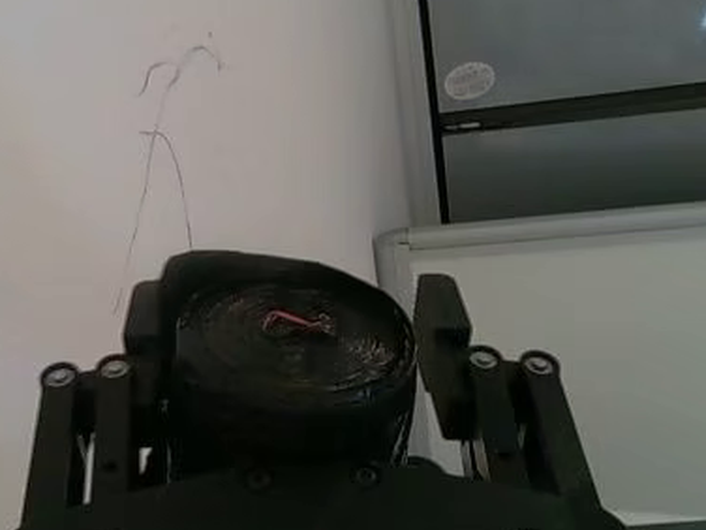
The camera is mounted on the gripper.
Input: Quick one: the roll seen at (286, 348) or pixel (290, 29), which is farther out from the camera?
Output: Pixel (290, 29)
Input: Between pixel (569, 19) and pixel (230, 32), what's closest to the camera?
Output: Pixel (230, 32)
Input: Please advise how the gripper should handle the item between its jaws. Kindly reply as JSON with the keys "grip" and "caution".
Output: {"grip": "Hold it by its opposite sides with steady, gentle pressure", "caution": "Avoid squeezing too hard, as the wound layers could deform or slip loose"}
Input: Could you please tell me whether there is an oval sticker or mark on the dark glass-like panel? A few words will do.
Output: Yes, a pale oval one.
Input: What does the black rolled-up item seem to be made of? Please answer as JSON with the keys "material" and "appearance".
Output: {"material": "thin plastic film, it seems", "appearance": "black and slightly shiny, wound in many layers"}
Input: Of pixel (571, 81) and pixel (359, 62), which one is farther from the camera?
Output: Pixel (571, 81)
